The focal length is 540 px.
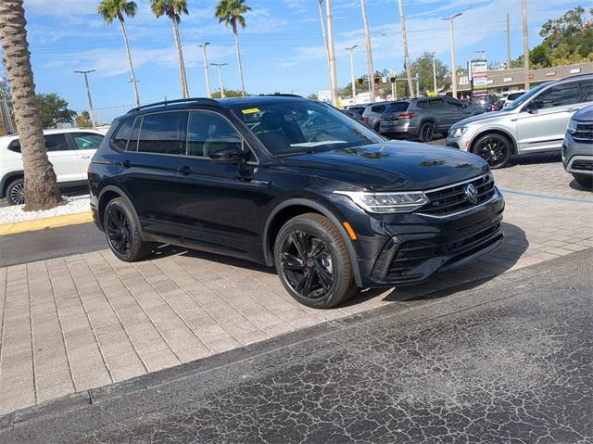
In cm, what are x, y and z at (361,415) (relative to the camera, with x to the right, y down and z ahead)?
(36, 106, 296)

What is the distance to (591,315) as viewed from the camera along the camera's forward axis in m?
3.96

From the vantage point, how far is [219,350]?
395 centimetres

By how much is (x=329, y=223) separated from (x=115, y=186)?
10.7ft

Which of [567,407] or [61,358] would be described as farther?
[61,358]

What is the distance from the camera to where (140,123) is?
6320 mm

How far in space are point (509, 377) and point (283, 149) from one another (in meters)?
2.65

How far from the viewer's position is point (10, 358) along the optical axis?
418 centimetres

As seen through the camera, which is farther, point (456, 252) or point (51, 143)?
point (51, 143)

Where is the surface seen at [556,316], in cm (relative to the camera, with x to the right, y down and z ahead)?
(192, 70, 401)

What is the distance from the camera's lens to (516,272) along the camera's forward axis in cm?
501

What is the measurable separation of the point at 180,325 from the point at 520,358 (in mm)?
2604

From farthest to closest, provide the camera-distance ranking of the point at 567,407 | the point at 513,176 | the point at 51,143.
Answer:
1. the point at 51,143
2. the point at 513,176
3. the point at 567,407

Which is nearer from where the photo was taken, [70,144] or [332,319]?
[332,319]

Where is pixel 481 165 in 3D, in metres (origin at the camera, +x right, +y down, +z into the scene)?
(1.61, -0.49, 4.74)

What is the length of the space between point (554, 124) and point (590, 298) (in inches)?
294

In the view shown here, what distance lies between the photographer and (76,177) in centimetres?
1280

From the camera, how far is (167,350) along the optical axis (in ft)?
13.3

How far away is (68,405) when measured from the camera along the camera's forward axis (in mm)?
3387

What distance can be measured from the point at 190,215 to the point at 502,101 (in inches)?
1342

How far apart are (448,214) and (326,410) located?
1872mm

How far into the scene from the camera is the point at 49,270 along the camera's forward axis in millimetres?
6762

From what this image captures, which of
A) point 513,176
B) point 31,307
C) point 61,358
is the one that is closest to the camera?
point 61,358
